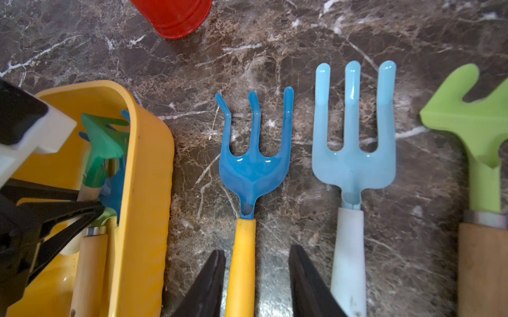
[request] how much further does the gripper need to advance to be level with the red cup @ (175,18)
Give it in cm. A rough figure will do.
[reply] About 19 cm.
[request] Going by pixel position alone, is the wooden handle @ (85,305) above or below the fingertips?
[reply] Below.
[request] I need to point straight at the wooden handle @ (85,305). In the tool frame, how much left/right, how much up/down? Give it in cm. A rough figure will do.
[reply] Left 16 cm and down 11 cm.
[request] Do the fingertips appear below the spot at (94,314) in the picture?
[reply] No.
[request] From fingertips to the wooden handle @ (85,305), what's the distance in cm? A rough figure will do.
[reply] About 20 cm.
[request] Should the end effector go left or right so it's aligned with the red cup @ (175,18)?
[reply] Left.
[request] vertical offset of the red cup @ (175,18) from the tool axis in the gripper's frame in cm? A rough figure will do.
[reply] Up 13 cm.
